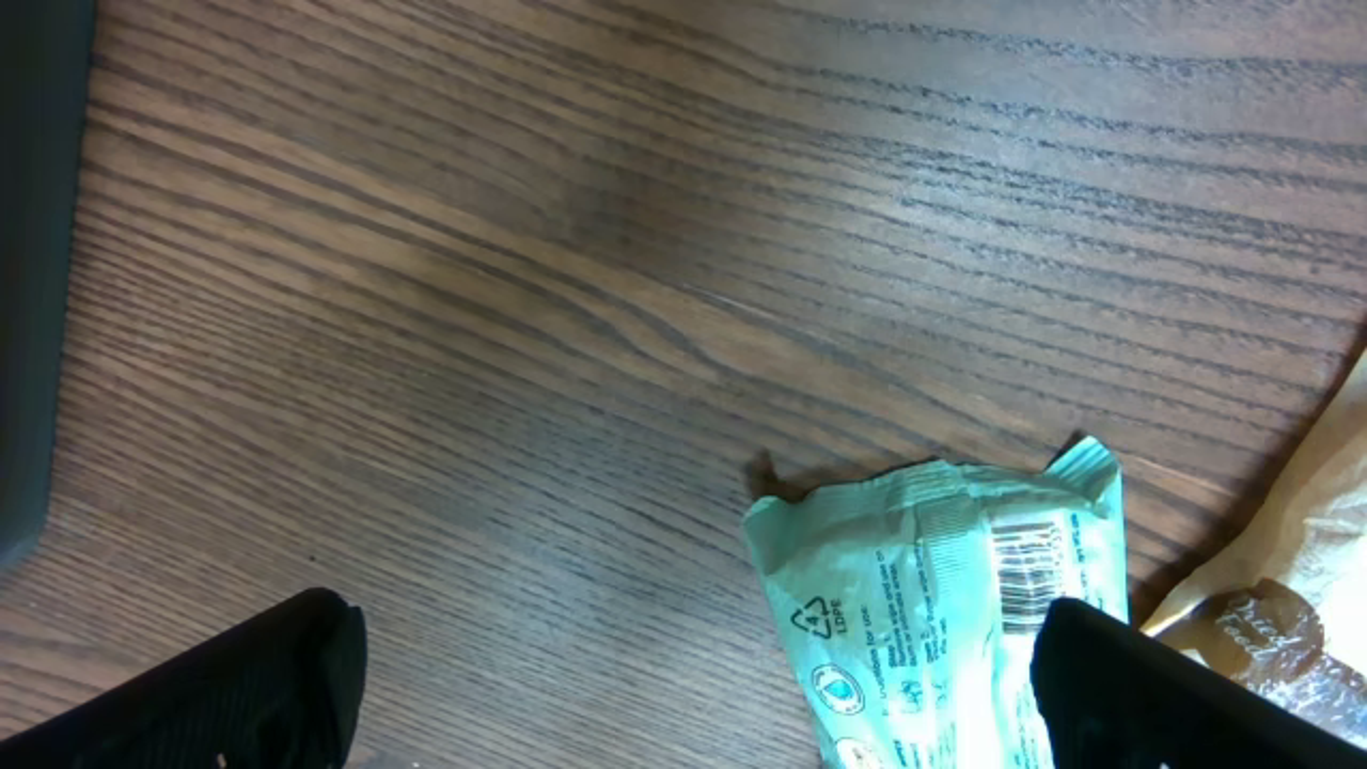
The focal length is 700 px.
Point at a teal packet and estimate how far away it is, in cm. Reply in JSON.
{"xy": [919, 562], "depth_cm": 14.6}
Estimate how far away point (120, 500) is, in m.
0.191
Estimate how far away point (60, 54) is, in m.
0.151
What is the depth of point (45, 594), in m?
0.205
